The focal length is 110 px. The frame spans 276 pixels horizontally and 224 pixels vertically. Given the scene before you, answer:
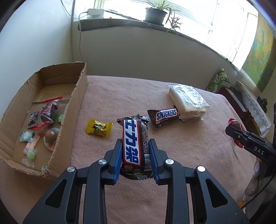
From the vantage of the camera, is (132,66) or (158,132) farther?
(132,66)

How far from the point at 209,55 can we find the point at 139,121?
907 mm

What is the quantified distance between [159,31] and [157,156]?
0.691 m

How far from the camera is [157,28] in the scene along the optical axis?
47.9 cm

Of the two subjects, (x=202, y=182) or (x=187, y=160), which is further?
(x=187, y=160)

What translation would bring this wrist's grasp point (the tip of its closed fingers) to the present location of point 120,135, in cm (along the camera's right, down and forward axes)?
(-2.8, 0.2, 5.6)

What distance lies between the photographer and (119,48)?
55.3 cm

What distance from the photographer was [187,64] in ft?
2.226

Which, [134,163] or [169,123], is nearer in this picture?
[134,163]

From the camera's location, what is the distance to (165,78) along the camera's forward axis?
757mm

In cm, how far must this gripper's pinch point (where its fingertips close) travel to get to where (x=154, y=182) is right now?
7.6

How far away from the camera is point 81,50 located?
515 mm

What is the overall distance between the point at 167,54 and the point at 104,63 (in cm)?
42.6

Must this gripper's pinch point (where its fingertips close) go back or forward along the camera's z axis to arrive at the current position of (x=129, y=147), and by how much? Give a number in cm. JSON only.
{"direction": "back", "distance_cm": 2.9}

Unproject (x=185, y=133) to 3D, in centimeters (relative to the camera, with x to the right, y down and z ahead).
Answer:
(10.8, 4.1, 21.4)

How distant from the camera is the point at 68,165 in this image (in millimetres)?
122

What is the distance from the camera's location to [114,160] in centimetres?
7.9

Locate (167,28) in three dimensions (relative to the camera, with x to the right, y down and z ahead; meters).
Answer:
(0.197, -0.544, 0.480)

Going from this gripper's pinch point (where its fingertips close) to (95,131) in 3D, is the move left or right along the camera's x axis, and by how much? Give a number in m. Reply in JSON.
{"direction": "left", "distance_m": 0.072}

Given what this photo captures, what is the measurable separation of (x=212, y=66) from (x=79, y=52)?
105.3 centimetres

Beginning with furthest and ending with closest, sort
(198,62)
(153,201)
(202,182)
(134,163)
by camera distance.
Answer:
(198,62) > (153,201) > (134,163) > (202,182)

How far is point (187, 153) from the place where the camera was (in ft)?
0.600

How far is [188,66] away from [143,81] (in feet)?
1.968

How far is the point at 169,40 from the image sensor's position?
536mm

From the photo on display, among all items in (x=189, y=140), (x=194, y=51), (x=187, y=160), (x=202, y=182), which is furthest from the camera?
(x=194, y=51)

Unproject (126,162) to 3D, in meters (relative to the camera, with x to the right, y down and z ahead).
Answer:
(-0.009, 0.044, 0.091)

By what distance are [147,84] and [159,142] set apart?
182 mm
